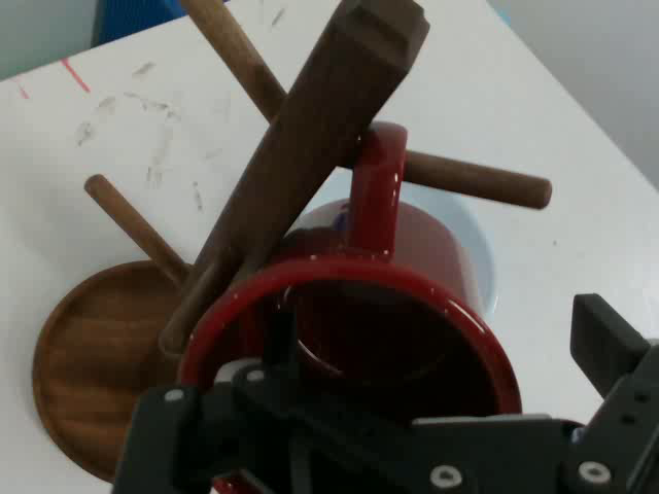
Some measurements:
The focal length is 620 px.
<question>Which one is less deep in the scene, the point at (512, 459) or the point at (202, 62)? Use a full sentence.</question>
<answer>When the point at (512, 459) and the point at (202, 62) are compared by distance to the camera, the closer is the point at (512, 459).</answer>
<question>Is the point at (30, 258) more distant from the camera than 0.2 m? Reply YES or NO.</question>
<answer>YES</answer>
<question>Need the camera-distance difference: the point at (488, 271) minus the point at (534, 455). [m] Use a full sentence.</question>
<answer>Taking the point at (534, 455) as the reference, the point at (488, 271) is farther away by 0.353 m.</answer>
<question>As seen in the photo, which lies farther from the camera: the point at (66, 304) or the point at (614, 169)? Use a full sentence.</question>
<answer>For the point at (66, 304) versus the point at (614, 169), the deeper object is the point at (614, 169).</answer>
<question>how far between the point at (30, 258) and the point at (202, 62)
[m] Use a full sentence.</question>
<answer>As the crow flies, the point at (30, 258) to the point at (202, 62) is 0.249 m.</answer>
